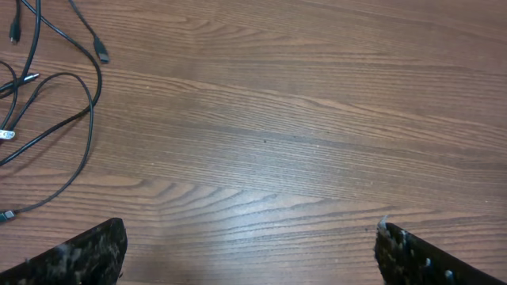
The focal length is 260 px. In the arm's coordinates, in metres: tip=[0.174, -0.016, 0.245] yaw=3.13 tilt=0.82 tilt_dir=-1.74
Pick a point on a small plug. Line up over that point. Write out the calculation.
Small plug: pixel (101, 51)
Spot straight below the gripper: (220, 236)
Offset right in the image ≈ -0.193 m
Offset up in the image ≈ 0.260 m
Image right, in the arm's axes = (cos(yaw), sin(yaw)) = (cos(3.13), sin(3.13)) = (-1.000, 0.012)
Image up, in the arm's axes = (-sin(yaw), cos(yaw)) = (-0.012, -1.000)
Move = offset right · image right + offset up · image up = -0.193 · (-1.000, 0.012) + 0.260 · (-0.012, -1.000) = (0.190, -0.262) m
New position = tip + move = (0.174, -0.016) + (0.190, -0.262) = (0.364, -0.278) m
Distance to move = √(0.190² + (-0.262)²) = 0.324 m
Lined up before moving (within 0.02 m)? 0.324 ≥ 0.02, so no
